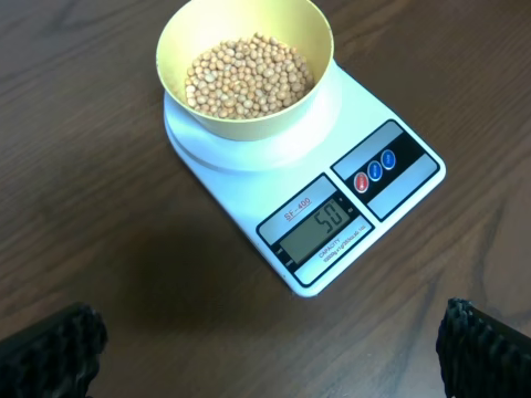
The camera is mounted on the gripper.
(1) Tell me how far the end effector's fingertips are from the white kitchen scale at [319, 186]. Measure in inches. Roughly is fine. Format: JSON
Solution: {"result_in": 7}
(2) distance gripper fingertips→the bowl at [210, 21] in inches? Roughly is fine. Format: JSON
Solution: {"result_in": 10}
